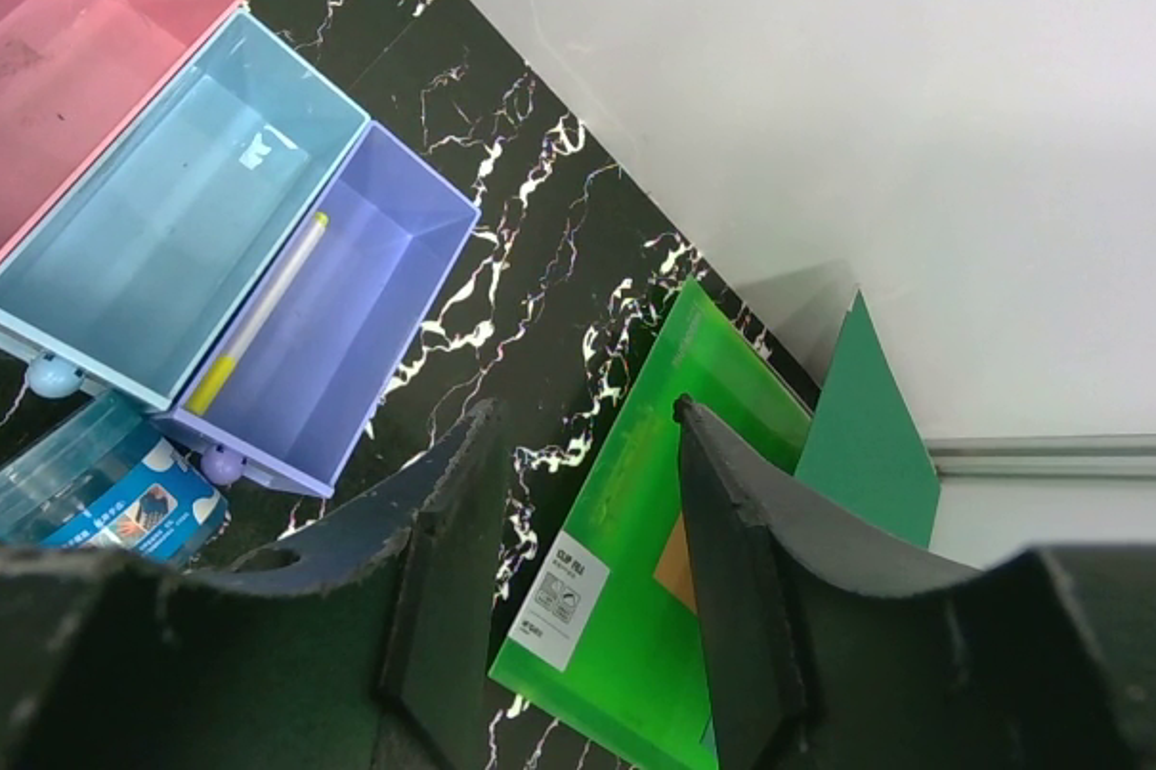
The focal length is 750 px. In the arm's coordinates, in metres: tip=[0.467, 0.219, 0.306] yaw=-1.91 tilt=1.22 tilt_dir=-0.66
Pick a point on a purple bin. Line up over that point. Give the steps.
Purple bin: pixel (295, 406)
Spot straight below the gripper: (264, 459)
Gap right in the image ~ 0.032 m
Gap up in the image ~ 0.032 m
Image right, in the arm's axes = (cos(yaw), sin(yaw)) = (cos(-1.91), sin(-1.91)) = (-0.333, -0.943)
Image up, in the arm's axes = (-sin(yaw), cos(yaw)) = (0.943, -0.333)
Move = gap right * image right + gap up * image up = 0.032 * (-0.333, -0.943) + 0.032 * (0.943, -0.333) = (0.020, -0.041) m
Goal = tip + move = (0.467, 0.219) + (0.020, -0.041) = (0.487, 0.178) m
Distance to move = sqrt(0.020**2 + (-0.041)**2) = 0.046 m
Lined up already (within 0.02 m)? 0.046 >= 0.02, so no
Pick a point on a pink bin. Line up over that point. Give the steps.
Pink bin: pixel (96, 4)
Spot straight below the gripper: (264, 459)
Gap right in the image ~ -0.080 m
Gap up in the image ~ 0.217 m
Image right, in the arm's axes = (cos(yaw), sin(yaw)) = (cos(-1.91), sin(-1.91)) = (-0.333, -0.943)
Image up, in the arm's axes = (-sin(yaw), cos(yaw)) = (0.943, -0.333)
Move = gap right * image right + gap up * image up = -0.080 * (-0.333, -0.943) + 0.217 * (0.943, -0.333) = (0.231, 0.003) m
Goal = tip + move = (0.467, 0.219) + (0.231, 0.003) = (0.698, 0.222) m
Distance to move = sqrt(0.231**2 + 0.003**2) = 0.231 m
Lined up already (within 0.02 m)? 0.231 >= 0.02, so no
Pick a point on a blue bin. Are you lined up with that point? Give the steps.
Blue bin: pixel (125, 283)
Spot straight below the gripper: (264, 459)
Gap right in the image ~ -0.051 m
Gap up in the image ~ 0.083 m
Image right, in the arm's axes = (cos(yaw), sin(yaw)) = (cos(-1.91), sin(-1.91)) = (-0.333, -0.943)
Image up, in the arm's axes = (-sin(yaw), cos(yaw)) = (0.943, -0.333)
Move = gap right * image right + gap up * image up = -0.051 * (-0.333, -0.943) + 0.083 * (0.943, -0.333) = (0.095, 0.020) m
Goal = tip + move = (0.467, 0.219) + (0.095, 0.020) = (0.562, 0.239) m
Distance to move = sqrt(0.095**2 + 0.020**2) = 0.097 m
Lined up (within 0.02 m)? 0.097 >= 0.02, so no
